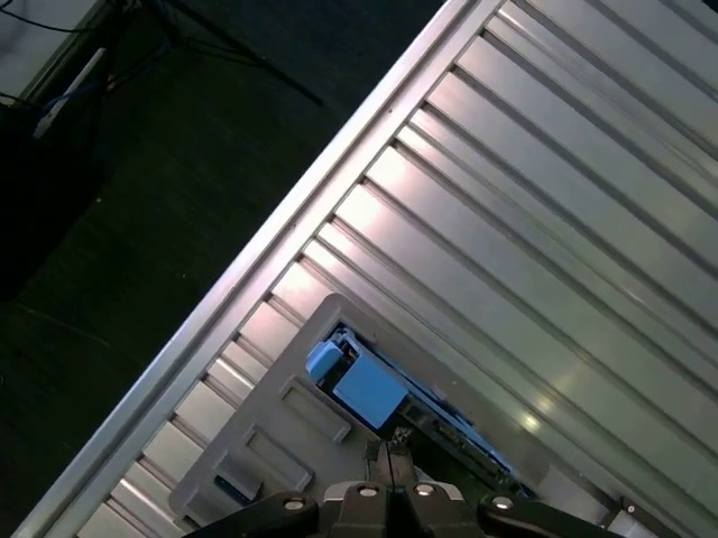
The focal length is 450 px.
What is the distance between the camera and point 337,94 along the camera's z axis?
3.773 feet

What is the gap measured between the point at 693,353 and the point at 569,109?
218 millimetres

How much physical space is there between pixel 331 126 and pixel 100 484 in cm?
98.3

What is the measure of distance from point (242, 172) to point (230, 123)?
0.13 meters

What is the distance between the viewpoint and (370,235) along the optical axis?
349 mm

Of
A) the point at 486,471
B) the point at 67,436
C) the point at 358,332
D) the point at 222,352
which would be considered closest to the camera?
the point at 486,471

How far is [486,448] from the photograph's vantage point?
0.22 m

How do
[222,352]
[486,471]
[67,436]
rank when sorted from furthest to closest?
1. [67,436]
2. [222,352]
3. [486,471]

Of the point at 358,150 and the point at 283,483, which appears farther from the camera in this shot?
the point at 358,150

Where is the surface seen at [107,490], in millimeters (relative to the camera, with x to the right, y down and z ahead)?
(-193, 166, 336)

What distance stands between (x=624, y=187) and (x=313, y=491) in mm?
337

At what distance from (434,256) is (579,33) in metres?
0.22

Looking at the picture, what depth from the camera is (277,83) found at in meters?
1.16

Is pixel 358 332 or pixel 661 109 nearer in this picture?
pixel 358 332

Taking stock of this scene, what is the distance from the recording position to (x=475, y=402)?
34.0 centimetres

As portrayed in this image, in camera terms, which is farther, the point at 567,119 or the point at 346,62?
the point at 346,62

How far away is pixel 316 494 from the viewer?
0.33 meters

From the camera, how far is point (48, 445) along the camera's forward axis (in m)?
1.13

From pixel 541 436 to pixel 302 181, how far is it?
0.27m

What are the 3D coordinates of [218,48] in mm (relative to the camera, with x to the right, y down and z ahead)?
(-351, -561, 1096)

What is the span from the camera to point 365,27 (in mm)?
1162

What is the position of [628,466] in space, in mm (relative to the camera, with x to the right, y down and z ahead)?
(211, 151, 343)

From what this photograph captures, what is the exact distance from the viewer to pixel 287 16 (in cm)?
116.8
